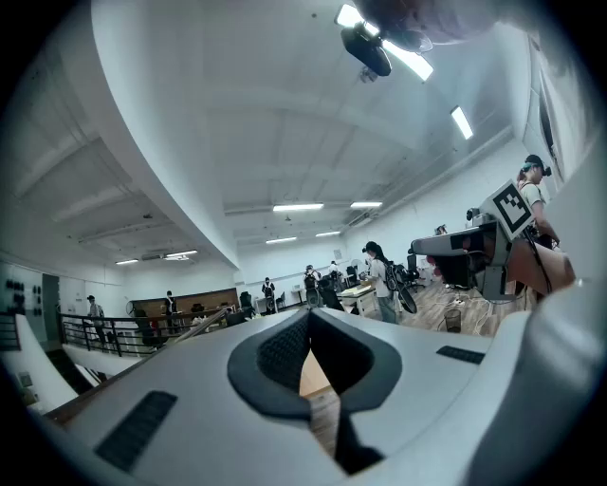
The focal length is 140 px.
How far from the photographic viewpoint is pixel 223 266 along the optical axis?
18.727 ft

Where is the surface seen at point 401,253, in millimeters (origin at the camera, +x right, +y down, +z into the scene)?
(3773, 495, 5042)

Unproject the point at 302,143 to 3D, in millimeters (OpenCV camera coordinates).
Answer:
(-85, -2014, 2614)

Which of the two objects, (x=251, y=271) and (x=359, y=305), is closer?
(x=359, y=305)

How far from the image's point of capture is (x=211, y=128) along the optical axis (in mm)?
1727

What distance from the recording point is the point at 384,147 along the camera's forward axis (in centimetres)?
308.5

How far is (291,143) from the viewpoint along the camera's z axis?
255.0 centimetres

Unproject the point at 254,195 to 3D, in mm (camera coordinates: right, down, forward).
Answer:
(-1418, -1279, 3711)

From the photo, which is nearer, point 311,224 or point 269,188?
point 269,188

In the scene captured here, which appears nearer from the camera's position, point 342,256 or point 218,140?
point 218,140

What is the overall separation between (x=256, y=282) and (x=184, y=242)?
3370mm

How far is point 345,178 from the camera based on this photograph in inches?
157.59

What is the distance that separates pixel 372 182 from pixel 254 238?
16.778 feet

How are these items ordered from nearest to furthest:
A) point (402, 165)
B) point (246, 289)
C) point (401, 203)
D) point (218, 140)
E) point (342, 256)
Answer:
point (218, 140) < point (402, 165) < point (401, 203) < point (246, 289) < point (342, 256)

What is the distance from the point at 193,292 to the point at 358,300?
20.638ft

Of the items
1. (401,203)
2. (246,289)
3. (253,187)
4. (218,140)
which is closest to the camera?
(218,140)

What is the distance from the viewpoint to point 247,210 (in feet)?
13.114

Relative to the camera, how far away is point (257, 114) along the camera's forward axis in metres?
1.795

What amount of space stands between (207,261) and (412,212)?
28.044ft

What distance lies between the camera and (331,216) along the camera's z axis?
6.385 meters

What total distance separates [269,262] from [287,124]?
5.306 meters

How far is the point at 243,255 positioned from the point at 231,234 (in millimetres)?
1476

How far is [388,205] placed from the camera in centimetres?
515.4
